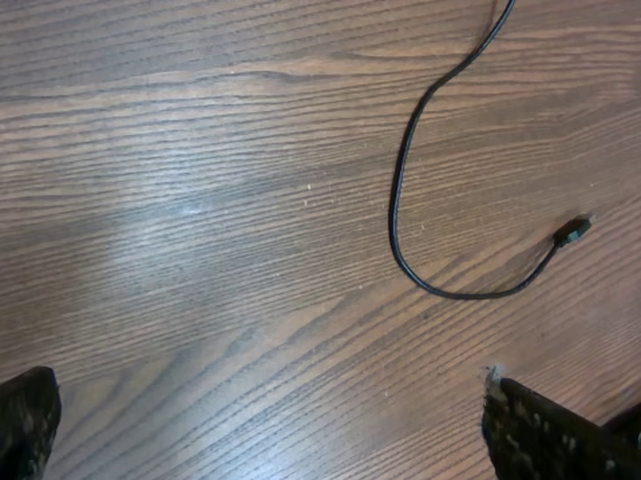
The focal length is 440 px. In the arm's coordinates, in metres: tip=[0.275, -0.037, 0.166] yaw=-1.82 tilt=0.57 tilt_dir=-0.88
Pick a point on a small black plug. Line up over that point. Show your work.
Small black plug: pixel (573, 231)
Where the gripper would land: (171, 294)
Offset right in the image ≈ 0.343 m
Offset up in the image ≈ 0.045 m
Image right, in the arm's axes = (cos(yaw), sin(yaw)) = (cos(-1.82), sin(-1.82)) = (-0.247, -0.969)
Image up, in the arm's axes = (-sin(yaw), cos(yaw)) = (0.969, -0.247)
Move = offset right · image right + offset up · image up = 0.343 · (-0.247, -0.969) + 0.045 · (0.969, -0.247) = (-0.041, -0.343) m
Goal = tip + move = (0.275, -0.037) + (-0.041, -0.343) = (0.234, -0.380) m
Length of the move = √((-0.041)² + (-0.343)²) = 0.345 m
Lined up already (within 0.02 m)? 0.345 ≥ 0.02, so no
